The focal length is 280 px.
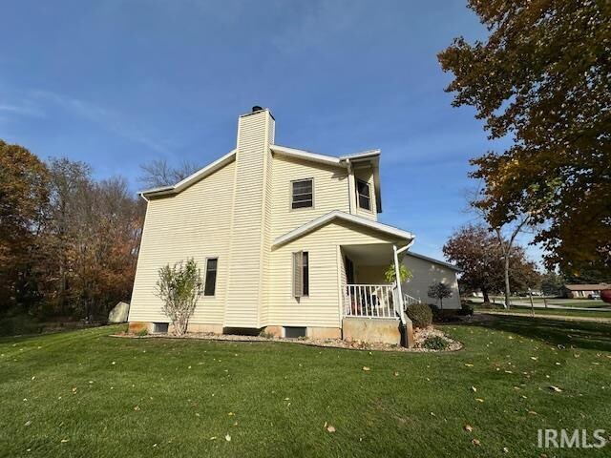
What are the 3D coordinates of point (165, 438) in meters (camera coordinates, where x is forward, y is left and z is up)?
(3.44, 1.73, -2.59)

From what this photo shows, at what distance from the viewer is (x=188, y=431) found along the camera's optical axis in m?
3.57

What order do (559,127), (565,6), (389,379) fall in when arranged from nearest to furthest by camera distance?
(389,379)
(565,6)
(559,127)

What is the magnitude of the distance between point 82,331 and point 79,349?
215 inches

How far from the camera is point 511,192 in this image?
29.0 feet

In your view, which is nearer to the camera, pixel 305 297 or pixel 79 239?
pixel 305 297

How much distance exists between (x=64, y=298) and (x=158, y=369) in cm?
2113

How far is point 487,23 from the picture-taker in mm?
9688

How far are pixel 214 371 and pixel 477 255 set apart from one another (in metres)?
29.9

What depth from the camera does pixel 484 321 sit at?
14.9 meters

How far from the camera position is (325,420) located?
12.5 ft

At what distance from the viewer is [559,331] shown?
10977mm

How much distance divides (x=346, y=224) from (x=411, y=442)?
23.3 ft

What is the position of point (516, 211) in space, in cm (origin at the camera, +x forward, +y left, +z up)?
(952, -719, 60)

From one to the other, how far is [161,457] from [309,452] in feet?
5.33

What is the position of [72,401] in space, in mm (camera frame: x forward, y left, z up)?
(4641, 3888, -2870)

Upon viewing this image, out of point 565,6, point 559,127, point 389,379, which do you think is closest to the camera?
point 389,379

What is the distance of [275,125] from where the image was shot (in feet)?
42.5

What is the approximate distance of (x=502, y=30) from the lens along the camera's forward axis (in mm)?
9203

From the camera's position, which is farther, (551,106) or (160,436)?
(551,106)

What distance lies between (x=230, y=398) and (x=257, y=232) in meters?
6.72

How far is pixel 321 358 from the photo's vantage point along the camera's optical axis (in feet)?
22.5
